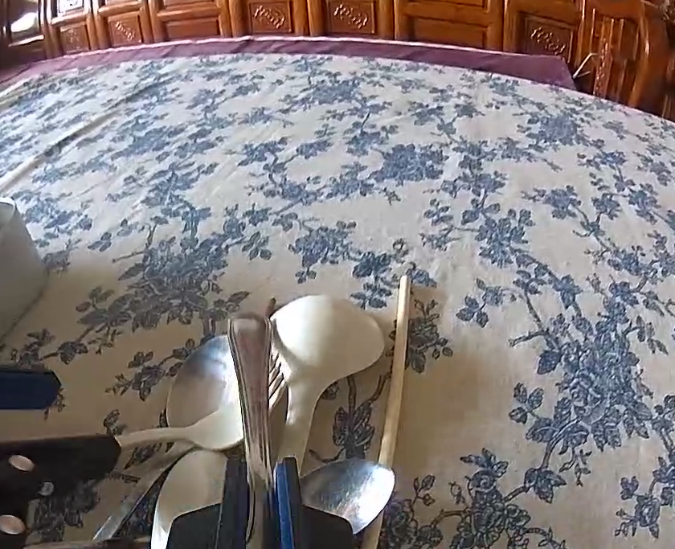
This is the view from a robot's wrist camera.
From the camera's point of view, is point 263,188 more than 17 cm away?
Yes.
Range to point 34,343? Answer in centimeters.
~22.9 cm.
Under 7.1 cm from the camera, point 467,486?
No.
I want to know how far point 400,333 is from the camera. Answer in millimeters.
~228 mm.
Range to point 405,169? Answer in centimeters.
~35.9 cm.
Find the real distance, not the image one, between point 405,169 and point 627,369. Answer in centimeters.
~21.0 cm.
